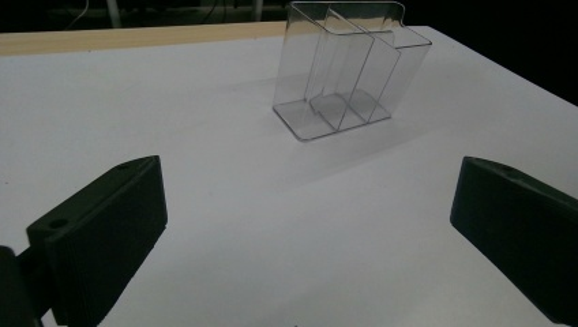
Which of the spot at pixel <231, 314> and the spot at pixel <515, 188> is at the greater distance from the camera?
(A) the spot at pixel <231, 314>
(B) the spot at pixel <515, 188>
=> (A)
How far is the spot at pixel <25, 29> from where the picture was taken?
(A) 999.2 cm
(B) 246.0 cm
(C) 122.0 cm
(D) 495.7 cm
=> (C)
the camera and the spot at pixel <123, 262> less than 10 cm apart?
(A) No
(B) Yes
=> (B)
